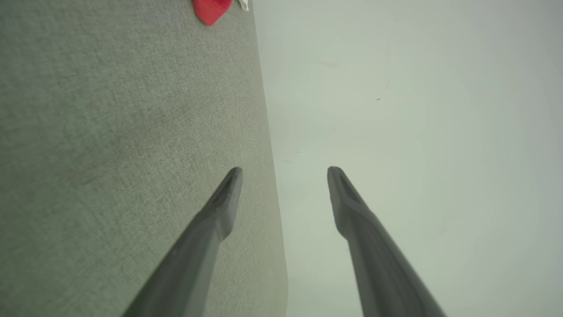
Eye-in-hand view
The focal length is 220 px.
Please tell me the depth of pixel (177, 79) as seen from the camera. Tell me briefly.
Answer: About 15.9 centimetres from the camera.
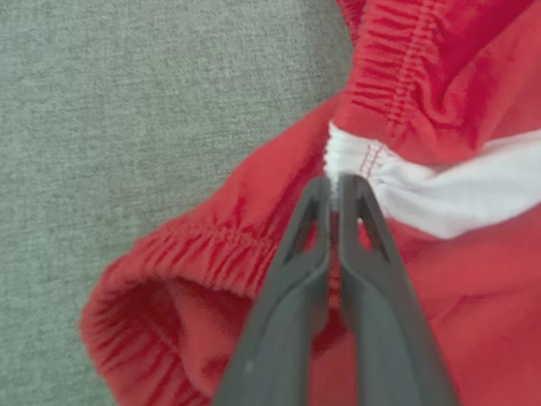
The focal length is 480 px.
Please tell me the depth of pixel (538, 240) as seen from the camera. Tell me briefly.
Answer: About 11.4 centimetres from the camera.
